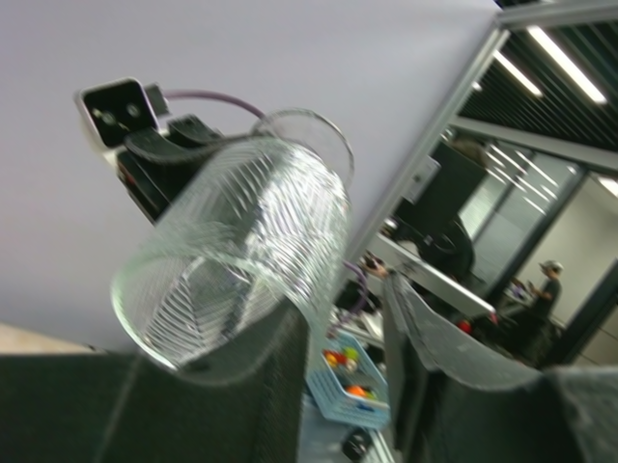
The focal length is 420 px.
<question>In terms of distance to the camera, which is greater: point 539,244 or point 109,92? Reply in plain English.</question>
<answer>The farther one is point 539,244.</answer>
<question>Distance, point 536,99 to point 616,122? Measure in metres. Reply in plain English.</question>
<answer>~0.811 m</answer>
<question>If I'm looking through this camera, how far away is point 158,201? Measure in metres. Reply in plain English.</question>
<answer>0.274 m or so.</answer>
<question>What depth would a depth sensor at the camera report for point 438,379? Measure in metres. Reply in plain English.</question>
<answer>Somewhere near 0.060 m.</answer>
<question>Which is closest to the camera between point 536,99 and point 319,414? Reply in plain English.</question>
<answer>Closer: point 319,414</answer>
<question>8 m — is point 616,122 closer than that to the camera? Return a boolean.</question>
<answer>True</answer>
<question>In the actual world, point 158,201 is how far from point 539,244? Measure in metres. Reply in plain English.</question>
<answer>They're about 5.110 m apart.</answer>
